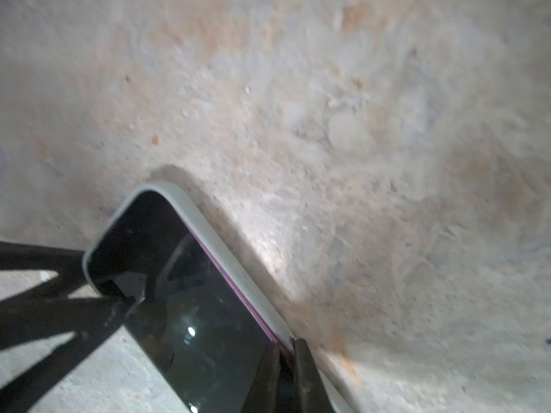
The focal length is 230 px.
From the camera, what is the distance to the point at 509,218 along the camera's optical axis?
7.4 cm

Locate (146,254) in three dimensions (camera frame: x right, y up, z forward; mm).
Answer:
(-58, -20, 105)

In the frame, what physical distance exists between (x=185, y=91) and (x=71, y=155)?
0.232 feet

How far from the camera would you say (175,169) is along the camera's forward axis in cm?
10.5

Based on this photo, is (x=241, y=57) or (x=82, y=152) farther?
(x=82, y=152)

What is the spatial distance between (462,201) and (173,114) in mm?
114

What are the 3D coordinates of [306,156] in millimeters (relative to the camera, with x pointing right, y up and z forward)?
(12, 17, 89)

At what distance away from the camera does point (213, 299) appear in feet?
0.327

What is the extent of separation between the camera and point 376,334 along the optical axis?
94mm

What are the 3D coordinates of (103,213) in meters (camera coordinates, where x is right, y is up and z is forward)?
(-0.088, -0.003, 0.121)

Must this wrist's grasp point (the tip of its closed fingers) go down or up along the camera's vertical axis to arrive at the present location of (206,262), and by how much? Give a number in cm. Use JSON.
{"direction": "up", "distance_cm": 3.4}

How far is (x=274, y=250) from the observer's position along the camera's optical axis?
100 millimetres

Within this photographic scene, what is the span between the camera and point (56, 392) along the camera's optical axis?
6.61 inches

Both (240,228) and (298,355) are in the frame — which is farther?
(240,228)

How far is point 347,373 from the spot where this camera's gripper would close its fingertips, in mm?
37

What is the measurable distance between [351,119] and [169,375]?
14.2 cm

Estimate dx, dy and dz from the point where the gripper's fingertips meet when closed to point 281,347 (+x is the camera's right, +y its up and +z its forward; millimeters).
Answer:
(1, 3, 1)

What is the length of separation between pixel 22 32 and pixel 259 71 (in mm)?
113

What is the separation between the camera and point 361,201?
0.086 metres

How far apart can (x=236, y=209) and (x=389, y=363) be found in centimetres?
9.1

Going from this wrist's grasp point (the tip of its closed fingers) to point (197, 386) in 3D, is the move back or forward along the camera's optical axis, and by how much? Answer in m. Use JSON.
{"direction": "forward", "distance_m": 0.023}

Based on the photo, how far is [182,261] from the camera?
100 millimetres

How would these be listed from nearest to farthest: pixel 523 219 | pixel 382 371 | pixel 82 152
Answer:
pixel 523 219
pixel 382 371
pixel 82 152

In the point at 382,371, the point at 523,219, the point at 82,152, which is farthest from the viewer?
the point at 82,152

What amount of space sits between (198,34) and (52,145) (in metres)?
0.093

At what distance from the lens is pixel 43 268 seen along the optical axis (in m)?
0.110

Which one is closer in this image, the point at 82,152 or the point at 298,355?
the point at 298,355
